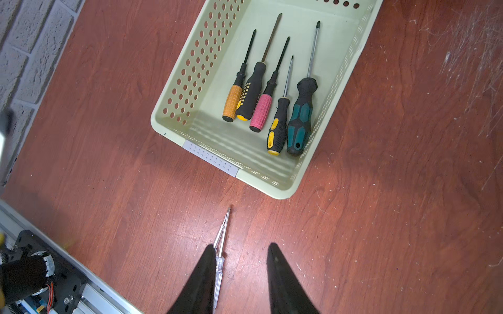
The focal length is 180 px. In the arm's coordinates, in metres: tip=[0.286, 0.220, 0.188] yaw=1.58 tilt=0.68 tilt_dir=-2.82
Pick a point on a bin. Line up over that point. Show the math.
Bin: pixel (185, 81)
Spot straight below the gripper: (270, 210)
Error right in the picture ≈ -0.115 m
Error up in the picture ≈ 0.179 m
Picture right, in the arm's axes = (cos(yaw), sin(yaw)) = (cos(1.58), sin(1.58)) = (-0.009, 1.000)
Picture up, in the arm's axes = (-sin(yaw), cos(yaw)) = (-1.000, -0.009)
Move = error right * picture right + error up * picture up = -0.115 * (-0.009, 1.000) + 0.179 * (-1.000, -0.009) = (-0.178, -0.117) m
Target = tip + move = (0.286, 0.220) + (-0.178, -0.117) = (0.108, 0.103) m
Distance to move = sqrt((-0.178)^2 + (-0.117)^2) = 0.213 m
Lined up before the move (within 0.02 m)? 0.213 >= 0.02, so no
